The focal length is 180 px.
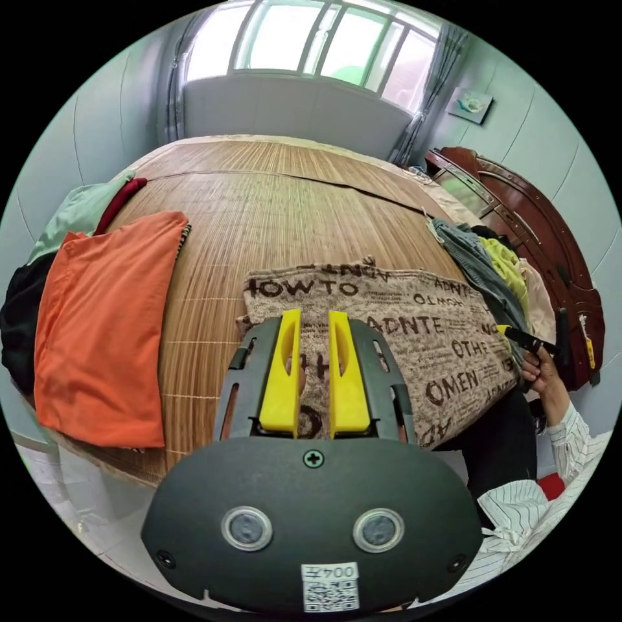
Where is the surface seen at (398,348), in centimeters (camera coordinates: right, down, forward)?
(15.4, 5.7, 30.4)

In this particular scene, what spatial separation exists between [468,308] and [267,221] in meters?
0.647

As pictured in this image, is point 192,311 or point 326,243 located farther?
point 326,243

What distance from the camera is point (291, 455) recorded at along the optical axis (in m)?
0.047

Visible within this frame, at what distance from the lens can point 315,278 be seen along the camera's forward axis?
1.086 ft

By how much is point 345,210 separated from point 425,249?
338 millimetres

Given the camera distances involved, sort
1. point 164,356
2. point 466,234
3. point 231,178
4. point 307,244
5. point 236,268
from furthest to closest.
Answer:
point 466,234 > point 231,178 > point 307,244 > point 236,268 > point 164,356

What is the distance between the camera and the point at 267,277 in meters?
0.310

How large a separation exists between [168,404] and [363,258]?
18.93 inches

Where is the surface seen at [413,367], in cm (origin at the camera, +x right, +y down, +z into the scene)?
(17.8, 8.9, 28.5)

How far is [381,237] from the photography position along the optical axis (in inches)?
21.22

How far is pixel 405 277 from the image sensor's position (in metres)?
0.421

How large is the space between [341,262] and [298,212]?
0.743ft

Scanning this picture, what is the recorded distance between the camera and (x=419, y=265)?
0.523 meters

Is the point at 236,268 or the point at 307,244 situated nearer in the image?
the point at 236,268

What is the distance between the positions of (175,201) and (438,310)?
83.4cm

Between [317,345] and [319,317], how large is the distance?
0.167 feet

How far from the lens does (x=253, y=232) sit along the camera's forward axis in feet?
1.337

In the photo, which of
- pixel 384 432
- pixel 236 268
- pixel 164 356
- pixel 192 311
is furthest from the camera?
pixel 236 268

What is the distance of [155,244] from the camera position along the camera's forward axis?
0.903ft

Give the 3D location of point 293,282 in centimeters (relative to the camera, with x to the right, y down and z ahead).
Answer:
(-3.3, -6.0, 31.5)

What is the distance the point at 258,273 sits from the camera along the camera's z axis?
1.004 ft

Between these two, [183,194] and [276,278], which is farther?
[183,194]
